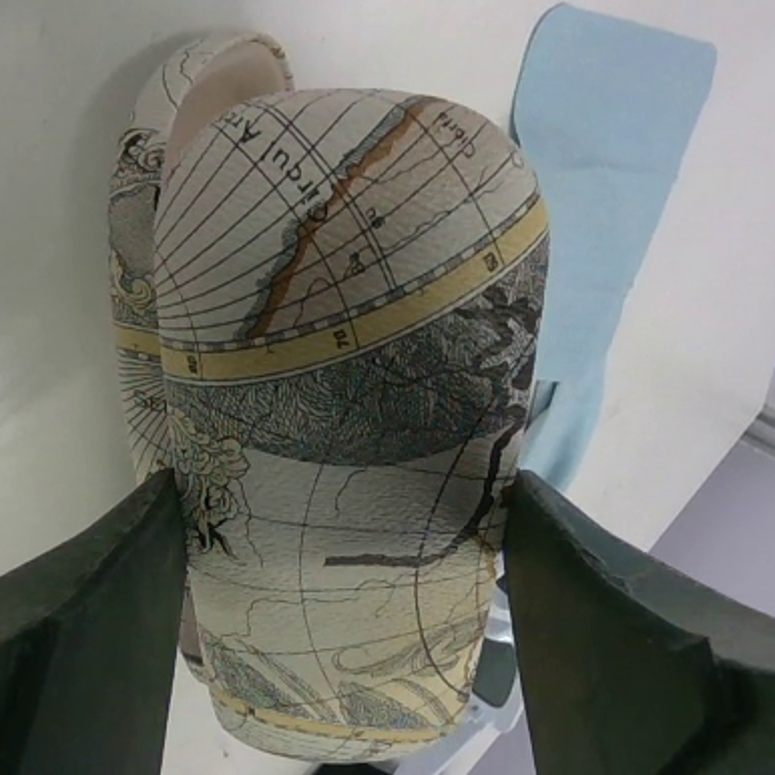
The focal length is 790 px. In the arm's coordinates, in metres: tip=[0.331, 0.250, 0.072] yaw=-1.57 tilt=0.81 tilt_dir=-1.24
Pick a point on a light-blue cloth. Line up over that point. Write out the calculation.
Light-blue cloth: pixel (611, 93)
Going straight down, the gripper lands at: (349, 484)
Gap right in the picture ≈ 0.179 m
Gap up in the picture ≈ 0.025 m
Picture right, in the arm's axes = (cos(yaw), sin(yaw)) = (cos(-1.57), sin(-1.57)) = (0.001, -1.000)
Picture up, in the arm's axes = (-sin(yaw), cos(yaw)) = (1.000, 0.001)
Move = gap right × picture right + gap up × picture up = 0.179 × (0.001, -1.000) + 0.025 × (1.000, 0.001) = (0.025, -0.179) m
New position = tip + move = (0.331, 0.250) + (0.025, -0.179) = (0.356, 0.071) m
Length of the move = √(0.025² + (-0.179)²) = 0.181 m
Lined up to begin with (within 0.02 m)? 0.181 ≥ 0.02, so no
